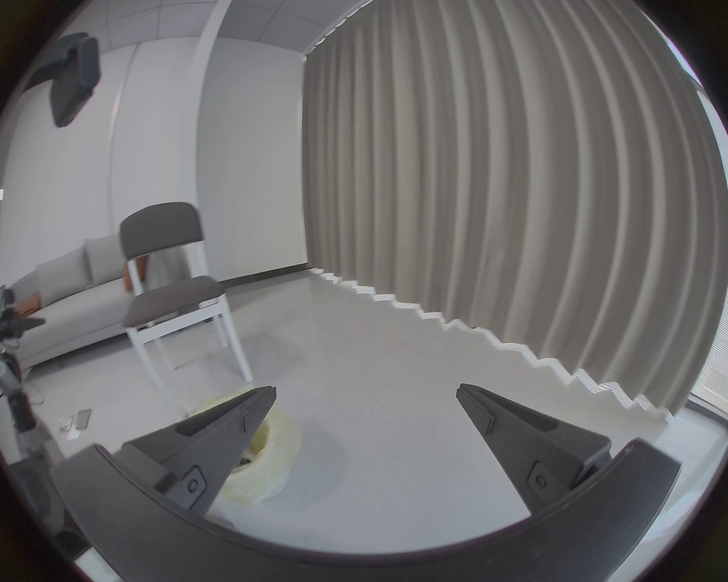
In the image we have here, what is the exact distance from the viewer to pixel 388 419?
0.618 metres

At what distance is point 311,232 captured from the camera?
87.08 inches

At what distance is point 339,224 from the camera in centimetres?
174.2

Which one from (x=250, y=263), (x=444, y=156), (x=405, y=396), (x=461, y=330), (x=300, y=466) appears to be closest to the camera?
(x=300, y=466)

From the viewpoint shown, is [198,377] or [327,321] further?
[327,321]

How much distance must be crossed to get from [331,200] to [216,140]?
4.555ft

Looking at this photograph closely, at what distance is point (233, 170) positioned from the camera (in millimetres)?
1575

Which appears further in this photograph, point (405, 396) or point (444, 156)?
point (444, 156)

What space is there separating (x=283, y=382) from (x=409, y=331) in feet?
2.444

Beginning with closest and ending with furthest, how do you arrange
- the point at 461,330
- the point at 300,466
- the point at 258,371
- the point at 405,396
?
the point at 300,466 → the point at 405,396 → the point at 258,371 → the point at 461,330

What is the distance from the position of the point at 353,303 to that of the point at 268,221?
1.386 meters

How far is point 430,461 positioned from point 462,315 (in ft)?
2.901

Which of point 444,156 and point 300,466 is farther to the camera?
point 444,156

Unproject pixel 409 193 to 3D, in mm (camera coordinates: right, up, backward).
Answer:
(292, 638, -1177)

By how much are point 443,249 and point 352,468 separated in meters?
1.151

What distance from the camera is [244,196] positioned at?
5.701ft

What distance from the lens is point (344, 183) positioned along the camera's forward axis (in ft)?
5.184

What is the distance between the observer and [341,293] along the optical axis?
1733mm

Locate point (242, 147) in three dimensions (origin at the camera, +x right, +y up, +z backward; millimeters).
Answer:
(-1263, 1489, -1541)

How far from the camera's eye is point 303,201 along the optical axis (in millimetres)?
2168

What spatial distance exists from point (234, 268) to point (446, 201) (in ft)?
6.802

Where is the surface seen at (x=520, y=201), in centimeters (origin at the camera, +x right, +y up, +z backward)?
(74.1, 42.8, -72.9)

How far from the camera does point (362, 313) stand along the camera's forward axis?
137.2cm
